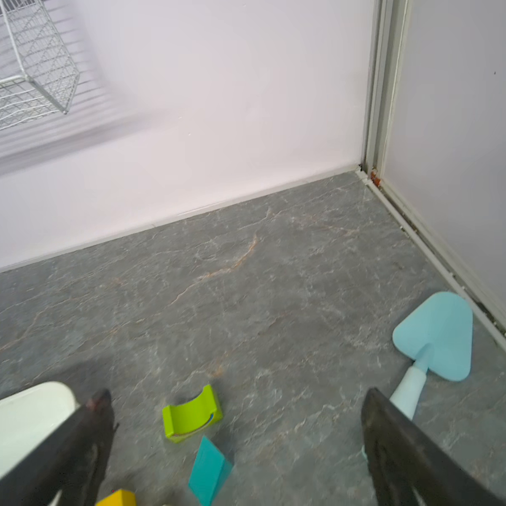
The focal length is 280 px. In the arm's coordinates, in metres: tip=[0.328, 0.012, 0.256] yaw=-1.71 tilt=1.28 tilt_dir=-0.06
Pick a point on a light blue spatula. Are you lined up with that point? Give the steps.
Light blue spatula: at (436, 337)
Going straight down, the gripper lands: below the image
Error right in the image ≈ 0.173 m
Error up in the image ≈ 0.130 m
Image right, in the arm's axes = (cos(yaw), sin(yaw)) = (cos(-1.71), sin(-1.71)) = (-0.139, -0.990)
Image up, in the arm's axes = (-sin(yaw), cos(yaw)) = (0.990, -0.139)
Move = error right · image right + error up · image up = 0.173 · (-0.139, -0.990) + 0.130 · (0.990, -0.139) = (0.105, -0.189) m
New position = tip + move = (0.328, 0.012) + (0.105, -0.189) = (0.433, -0.177) m
Length of the move = √(0.105² + (-0.189)²) = 0.216 m
Lined up (within 0.02 m)? 0.216 ≥ 0.02, so no
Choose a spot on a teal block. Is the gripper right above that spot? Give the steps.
Teal block: at (208, 470)
Going straight down, the gripper lands: below the image
Error right in the image ≈ -0.078 m
Error up in the image ≈ 0.022 m
Image right, in the arm's axes = (cos(yaw), sin(yaw)) = (cos(-1.71), sin(-1.71)) = (-0.139, -0.990)
Image up, in the arm's axes = (-sin(yaw), cos(yaw)) = (0.990, -0.139)
Move = error right · image right + error up · image up = -0.078 · (-0.139, -0.990) + 0.022 · (0.990, -0.139) = (0.033, 0.074) m
New position = tip + move = (0.328, 0.012) + (0.033, 0.074) = (0.361, 0.086) m
Length of the move = √(0.033² + 0.074²) = 0.081 m
Lined up (within 0.02 m)? 0.081 ≥ 0.02, so no
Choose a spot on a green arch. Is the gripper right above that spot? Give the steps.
Green arch: at (191, 416)
Going straight down, the gripper lands: below the image
Error right in the image ≈ -0.105 m
Error up in the image ≈ 0.070 m
Image right, in the arm's axes = (cos(yaw), sin(yaw)) = (cos(-1.71), sin(-1.71)) = (-0.139, -0.990)
Image up, in the arm's axes = (-sin(yaw), cos(yaw)) = (0.990, -0.139)
Move = error right · image right + error up · image up = -0.105 · (-0.139, -0.990) + 0.070 · (0.990, -0.139) = (0.084, 0.094) m
New position = tip + move = (0.328, 0.012) + (0.084, 0.094) = (0.412, 0.106) m
Length of the move = √(0.084² + 0.094²) = 0.126 m
Lined up (within 0.02 m)? 0.126 ≥ 0.02, so no
